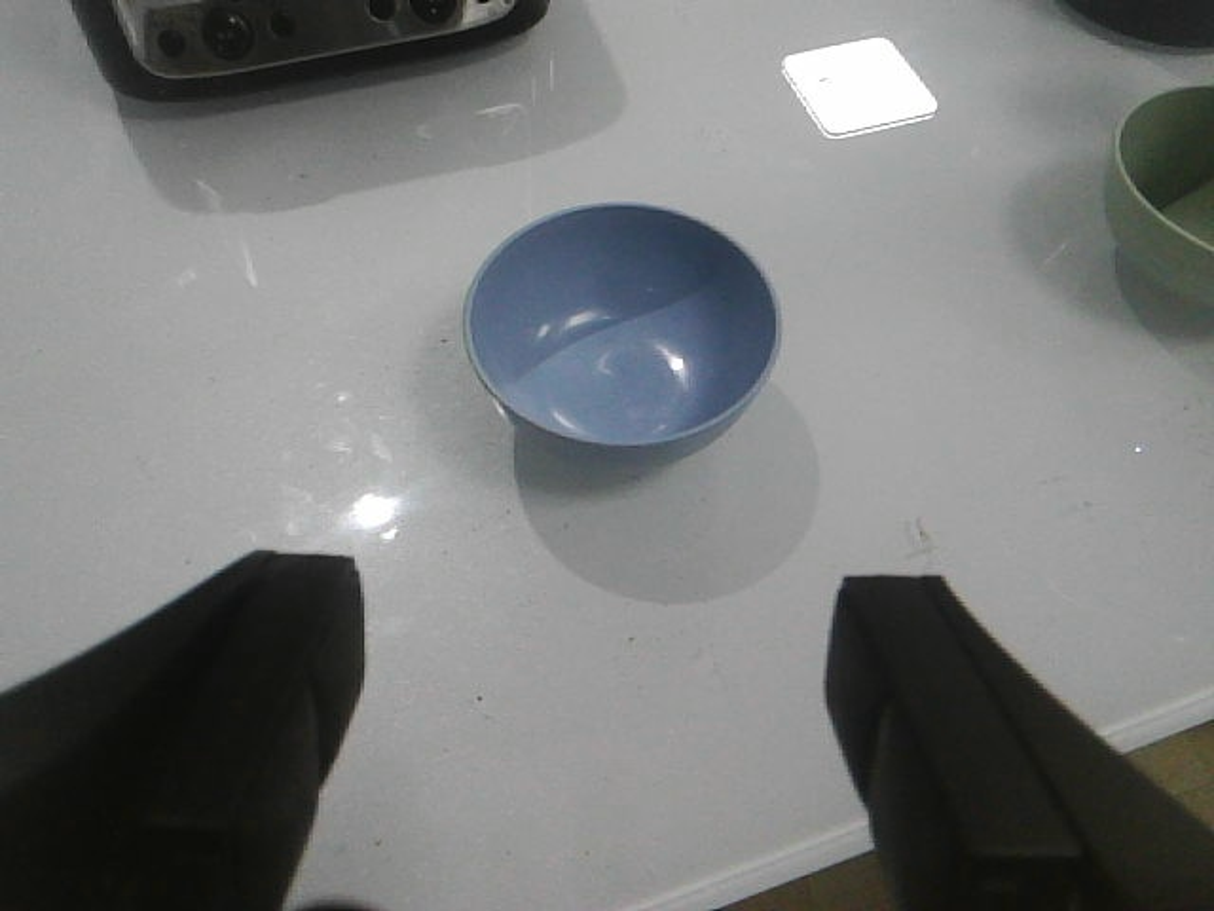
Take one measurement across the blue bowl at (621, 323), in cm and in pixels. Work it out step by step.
Real span ≈ 13.3 cm
Opposite edges: (467, 305), (775, 351)
Span in the image = √((775 - 467)² + (351 - 305)²) = 311 px
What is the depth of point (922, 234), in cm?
50.1
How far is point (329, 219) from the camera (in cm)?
50.7
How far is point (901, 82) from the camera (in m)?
0.576
